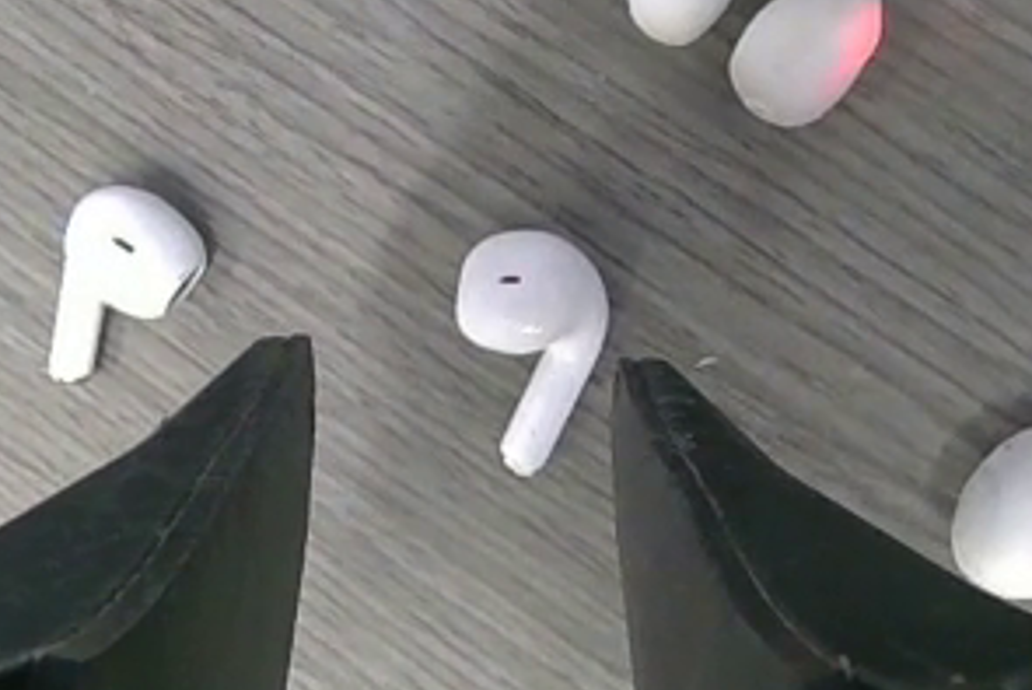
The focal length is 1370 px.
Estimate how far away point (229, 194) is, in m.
0.18
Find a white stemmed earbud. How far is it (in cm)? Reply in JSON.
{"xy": [533, 295], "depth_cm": 16.1}
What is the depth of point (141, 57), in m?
0.18
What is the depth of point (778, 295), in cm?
16.4
